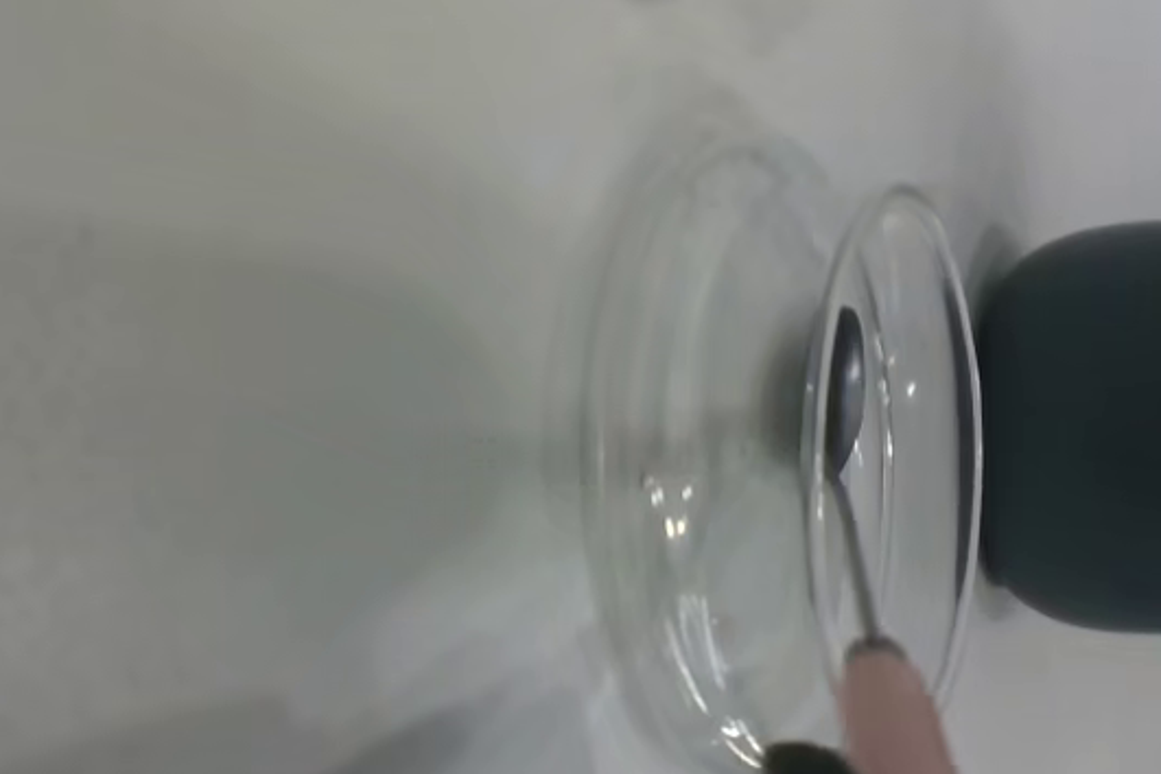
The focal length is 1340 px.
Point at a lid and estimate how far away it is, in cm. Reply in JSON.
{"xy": [709, 280], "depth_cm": 18.2}
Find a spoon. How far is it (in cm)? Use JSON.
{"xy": [845, 379], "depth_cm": 21.9}
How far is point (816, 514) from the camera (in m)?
0.21
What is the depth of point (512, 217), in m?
0.14
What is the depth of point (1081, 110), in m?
0.42
